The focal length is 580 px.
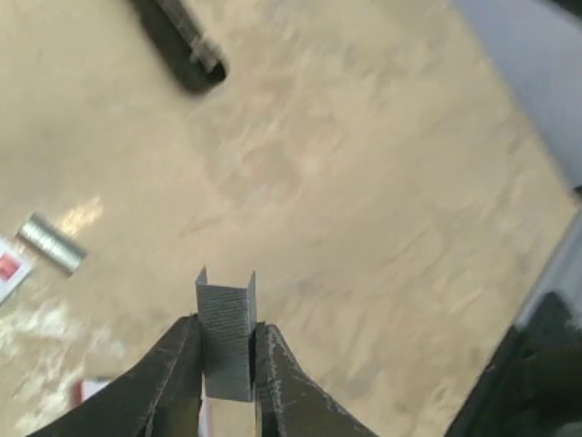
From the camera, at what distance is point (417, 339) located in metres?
0.450

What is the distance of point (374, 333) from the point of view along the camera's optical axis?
0.425 metres

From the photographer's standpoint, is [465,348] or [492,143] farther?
[492,143]

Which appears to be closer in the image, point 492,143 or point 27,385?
point 27,385

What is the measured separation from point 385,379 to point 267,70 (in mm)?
245

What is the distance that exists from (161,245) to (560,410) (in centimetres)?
34.6

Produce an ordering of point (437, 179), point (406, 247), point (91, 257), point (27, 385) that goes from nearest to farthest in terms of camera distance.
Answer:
point (27, 385) → point (91, 257) → point (406, 247) → point (437, 179)

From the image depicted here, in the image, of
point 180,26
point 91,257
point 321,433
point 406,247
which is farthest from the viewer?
point 406,247

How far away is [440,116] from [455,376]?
241mm

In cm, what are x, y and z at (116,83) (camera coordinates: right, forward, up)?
(-11.0, 36.2, 8.5)

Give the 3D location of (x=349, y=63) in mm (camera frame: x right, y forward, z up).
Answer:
(50, 503, 132)

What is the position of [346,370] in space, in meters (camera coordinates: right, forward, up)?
(0.038, 0.399, -0.105)

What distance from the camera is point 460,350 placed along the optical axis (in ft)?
1.554

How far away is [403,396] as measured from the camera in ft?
1.385

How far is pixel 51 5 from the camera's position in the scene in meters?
0.352

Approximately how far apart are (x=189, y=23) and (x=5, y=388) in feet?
0.804

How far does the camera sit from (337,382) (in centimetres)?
39.2

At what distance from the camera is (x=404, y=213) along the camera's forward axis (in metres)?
0.485

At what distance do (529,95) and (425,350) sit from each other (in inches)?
14.29

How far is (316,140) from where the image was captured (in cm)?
45.1

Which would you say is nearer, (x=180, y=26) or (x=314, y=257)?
(x=180, y=26)

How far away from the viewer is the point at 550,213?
24.47 inches

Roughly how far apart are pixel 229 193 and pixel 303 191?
2.51 inches
